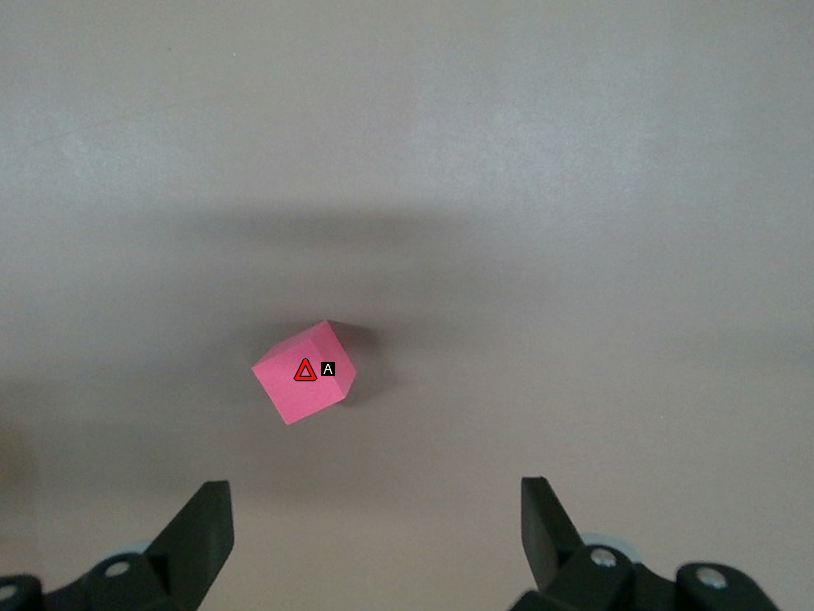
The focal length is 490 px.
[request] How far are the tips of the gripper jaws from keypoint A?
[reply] 0.262 meters
